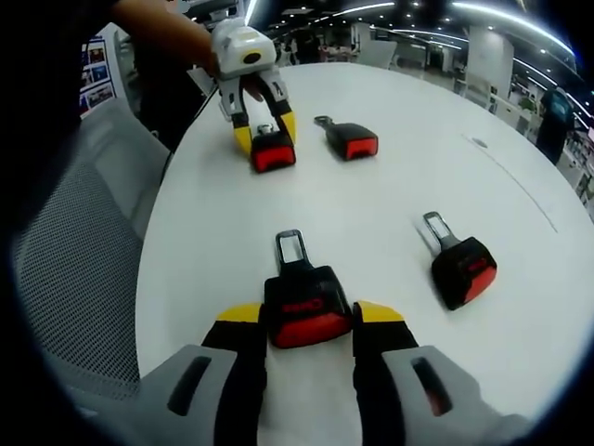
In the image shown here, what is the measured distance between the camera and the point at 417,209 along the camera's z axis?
0.640 feet

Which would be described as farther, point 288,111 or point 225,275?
point 288,111

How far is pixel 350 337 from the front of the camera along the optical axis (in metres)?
0.121

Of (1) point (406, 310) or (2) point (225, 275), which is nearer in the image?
(1) point (406, 310)

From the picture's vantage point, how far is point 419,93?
1.783 ft

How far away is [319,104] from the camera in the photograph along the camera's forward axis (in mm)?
445

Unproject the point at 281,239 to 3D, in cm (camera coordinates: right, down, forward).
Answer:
(-1.8, 1.7, 17.7)

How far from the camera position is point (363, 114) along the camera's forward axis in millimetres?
387

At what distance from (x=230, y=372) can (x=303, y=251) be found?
4.70 inches

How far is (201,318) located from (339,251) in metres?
0.136

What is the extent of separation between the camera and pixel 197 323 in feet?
0.436

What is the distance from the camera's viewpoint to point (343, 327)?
10.5cm

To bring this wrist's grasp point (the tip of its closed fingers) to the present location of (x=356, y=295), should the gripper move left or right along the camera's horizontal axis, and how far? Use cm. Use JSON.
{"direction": "right", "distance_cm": 3.9}

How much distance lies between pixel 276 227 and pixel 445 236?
17.2 centimetres

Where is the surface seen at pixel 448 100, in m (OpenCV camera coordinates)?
(0.608, -0.494, 0.524)

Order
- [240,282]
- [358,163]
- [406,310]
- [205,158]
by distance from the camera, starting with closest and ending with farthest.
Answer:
[406,310], [240,282], [358,163], [205,158]

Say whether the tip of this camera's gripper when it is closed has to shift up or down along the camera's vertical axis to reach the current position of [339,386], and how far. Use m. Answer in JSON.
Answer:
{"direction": "down", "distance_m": 0.053}

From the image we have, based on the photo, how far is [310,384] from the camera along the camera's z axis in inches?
3.97

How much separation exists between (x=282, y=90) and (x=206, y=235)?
0.219 meters

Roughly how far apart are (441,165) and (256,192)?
0.939 feet

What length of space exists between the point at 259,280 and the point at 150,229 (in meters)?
0.184

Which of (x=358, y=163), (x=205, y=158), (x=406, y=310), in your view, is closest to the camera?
(x=406, y=310)

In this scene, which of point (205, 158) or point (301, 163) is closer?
point (301, 163)

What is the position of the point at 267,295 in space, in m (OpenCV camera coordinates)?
(-0.023, 0.050, 0.121)

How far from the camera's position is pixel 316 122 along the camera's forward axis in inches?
14.00

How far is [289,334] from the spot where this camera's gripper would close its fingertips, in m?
0.027

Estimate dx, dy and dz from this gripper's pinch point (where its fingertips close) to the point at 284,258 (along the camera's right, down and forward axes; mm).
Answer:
(-19, -30, 36)
